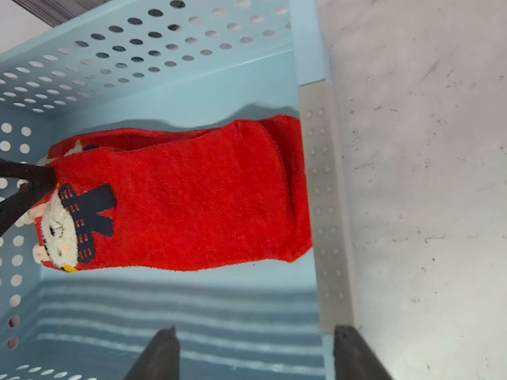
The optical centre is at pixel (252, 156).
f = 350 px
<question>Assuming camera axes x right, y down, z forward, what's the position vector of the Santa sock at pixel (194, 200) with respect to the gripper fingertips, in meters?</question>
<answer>(-0.038, -0.019, 0.134)</answer>
